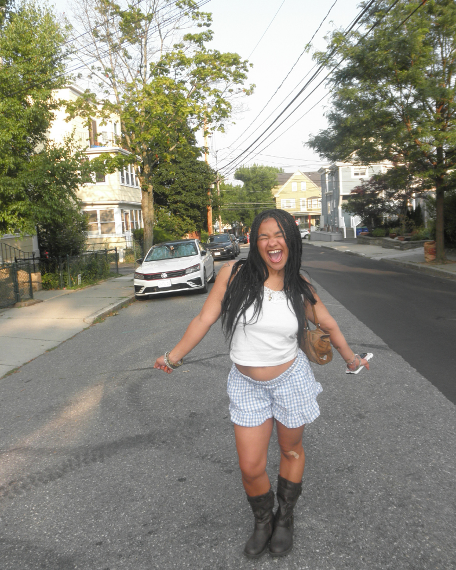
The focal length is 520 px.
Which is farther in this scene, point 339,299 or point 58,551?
point 339,299

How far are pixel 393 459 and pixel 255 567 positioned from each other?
1510 millimetres

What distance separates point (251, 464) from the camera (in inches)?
100.0

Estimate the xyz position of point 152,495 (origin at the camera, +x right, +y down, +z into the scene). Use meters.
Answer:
(-0.50, 1.38, 3.39)

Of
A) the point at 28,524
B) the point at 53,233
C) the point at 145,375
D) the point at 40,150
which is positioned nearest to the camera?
the point at 28,524

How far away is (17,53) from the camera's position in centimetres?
1272

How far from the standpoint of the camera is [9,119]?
1196 centimetres

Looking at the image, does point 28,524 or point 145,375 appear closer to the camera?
point 28,524

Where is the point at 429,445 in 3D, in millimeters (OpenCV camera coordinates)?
(1521, 1209, 3900)

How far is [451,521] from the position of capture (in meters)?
2.90

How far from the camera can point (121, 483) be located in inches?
141

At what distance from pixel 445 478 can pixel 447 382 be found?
7.20 feet

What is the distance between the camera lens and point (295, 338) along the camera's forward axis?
2.67 meters

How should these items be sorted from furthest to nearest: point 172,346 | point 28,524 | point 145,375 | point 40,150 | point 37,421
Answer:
point 40,150
point 172,346
point 145,375
point 37,421
point 28,524

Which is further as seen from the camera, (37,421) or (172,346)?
(172,346)

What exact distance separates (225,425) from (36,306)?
9433 mm

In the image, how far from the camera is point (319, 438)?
4.10 meters

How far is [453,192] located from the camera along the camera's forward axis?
19.3 metres

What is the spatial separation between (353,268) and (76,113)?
13.6 metres

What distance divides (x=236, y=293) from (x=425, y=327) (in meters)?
6.33

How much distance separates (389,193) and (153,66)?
18777 millimetres

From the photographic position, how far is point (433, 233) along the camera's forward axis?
21.4 meters

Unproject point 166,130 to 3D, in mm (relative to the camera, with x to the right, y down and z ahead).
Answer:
(-2456, -6140, 20541)
